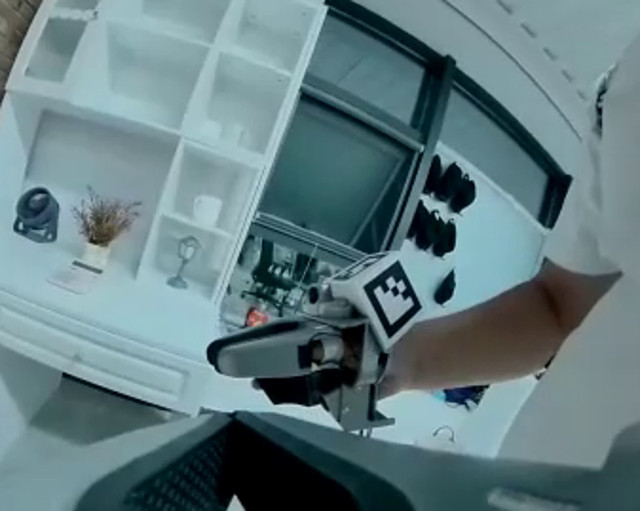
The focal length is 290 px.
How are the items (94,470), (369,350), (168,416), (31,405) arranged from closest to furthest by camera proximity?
(94,470)
(369,350)
(31,405)
(168,416)

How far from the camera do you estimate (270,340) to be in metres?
0.230

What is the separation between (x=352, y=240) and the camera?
1.960m

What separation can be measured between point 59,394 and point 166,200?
1092 millimetres

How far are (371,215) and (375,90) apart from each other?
83.8 cm

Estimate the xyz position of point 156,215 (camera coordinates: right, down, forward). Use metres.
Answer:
(-0.513, -0.139, 0.813)

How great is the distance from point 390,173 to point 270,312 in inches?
46.93

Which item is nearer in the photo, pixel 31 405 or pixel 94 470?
pixel 94 470

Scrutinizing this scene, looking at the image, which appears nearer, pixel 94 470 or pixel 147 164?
pixel 94 470

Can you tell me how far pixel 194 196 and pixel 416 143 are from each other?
1.472 metres

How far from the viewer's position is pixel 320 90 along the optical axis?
160.1 cm

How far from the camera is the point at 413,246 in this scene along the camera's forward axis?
80.46 inches

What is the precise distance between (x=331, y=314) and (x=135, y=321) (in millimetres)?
528

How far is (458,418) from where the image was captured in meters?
2.026

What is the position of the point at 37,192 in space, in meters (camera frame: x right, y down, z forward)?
(-0.987, -0.261, 0.693)

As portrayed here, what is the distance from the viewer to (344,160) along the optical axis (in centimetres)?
182.4

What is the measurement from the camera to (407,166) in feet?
6.190

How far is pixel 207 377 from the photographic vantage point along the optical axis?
58.1 cm

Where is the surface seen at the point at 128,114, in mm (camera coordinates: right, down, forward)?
(-576, -475, 732)

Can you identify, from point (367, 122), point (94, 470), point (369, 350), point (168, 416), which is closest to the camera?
point (94, 470)

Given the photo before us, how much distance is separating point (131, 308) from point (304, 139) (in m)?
1.425

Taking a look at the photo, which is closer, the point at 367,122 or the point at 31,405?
the point at 31,405

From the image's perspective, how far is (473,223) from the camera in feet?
7.314
